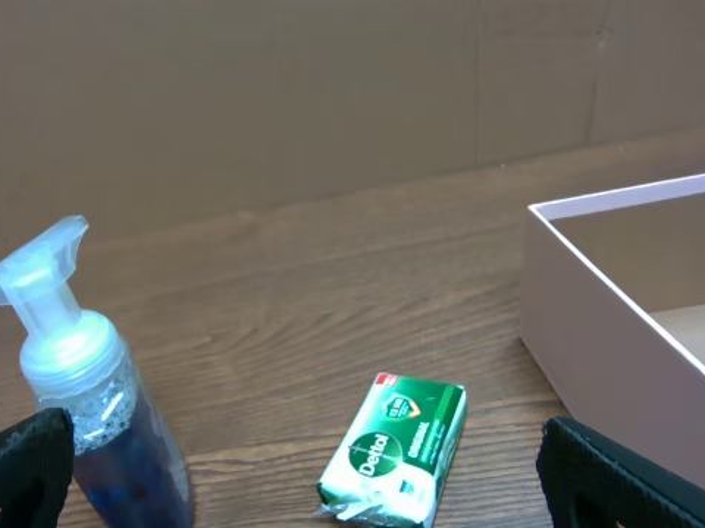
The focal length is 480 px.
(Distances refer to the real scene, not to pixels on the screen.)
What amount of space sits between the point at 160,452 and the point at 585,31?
601mm

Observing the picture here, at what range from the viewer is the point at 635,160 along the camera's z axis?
572 mm

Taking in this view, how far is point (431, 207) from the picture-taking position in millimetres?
543

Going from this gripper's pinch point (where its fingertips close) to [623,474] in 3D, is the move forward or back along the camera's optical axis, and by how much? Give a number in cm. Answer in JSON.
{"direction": "back", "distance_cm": 2.0}

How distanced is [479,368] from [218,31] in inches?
16.57

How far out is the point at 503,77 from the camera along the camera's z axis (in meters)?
0.568

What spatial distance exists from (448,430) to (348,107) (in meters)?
0.407

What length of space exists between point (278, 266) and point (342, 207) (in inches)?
5.42

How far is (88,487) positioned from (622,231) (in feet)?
1.053

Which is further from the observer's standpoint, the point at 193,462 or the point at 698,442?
the point at 193,462

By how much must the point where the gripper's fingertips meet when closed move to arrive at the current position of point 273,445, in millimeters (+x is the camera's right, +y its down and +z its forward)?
(-40, 78, 197)

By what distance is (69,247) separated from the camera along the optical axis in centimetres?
19.6

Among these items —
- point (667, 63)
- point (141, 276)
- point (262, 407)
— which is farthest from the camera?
point (667, 63)

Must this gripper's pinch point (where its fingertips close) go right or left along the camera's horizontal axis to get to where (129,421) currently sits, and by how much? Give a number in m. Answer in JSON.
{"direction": "left", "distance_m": 0.088}

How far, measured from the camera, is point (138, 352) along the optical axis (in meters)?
0.385

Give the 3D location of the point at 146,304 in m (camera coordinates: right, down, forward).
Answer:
(-0.202, 0.039, 0.449)

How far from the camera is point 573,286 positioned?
24.9 centimetres

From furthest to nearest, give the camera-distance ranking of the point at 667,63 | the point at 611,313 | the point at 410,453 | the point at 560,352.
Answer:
the point at 667,63 > the point at 560,352 > the point at 410,453 > the point at 611,313

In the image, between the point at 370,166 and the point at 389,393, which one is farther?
the point at 370,166

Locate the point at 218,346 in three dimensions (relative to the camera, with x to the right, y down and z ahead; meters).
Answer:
(-0.110, 0.067, 0.380)

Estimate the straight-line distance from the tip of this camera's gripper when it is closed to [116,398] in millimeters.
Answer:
142

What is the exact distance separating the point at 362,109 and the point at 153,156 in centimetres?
25.2

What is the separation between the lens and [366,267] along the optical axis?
45.2 centimetres

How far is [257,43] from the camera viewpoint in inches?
19.80

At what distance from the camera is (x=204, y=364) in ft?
1.189

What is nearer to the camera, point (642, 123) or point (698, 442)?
point (698, 442)

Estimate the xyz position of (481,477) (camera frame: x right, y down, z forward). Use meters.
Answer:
(0.068, 0.114, 0.259)
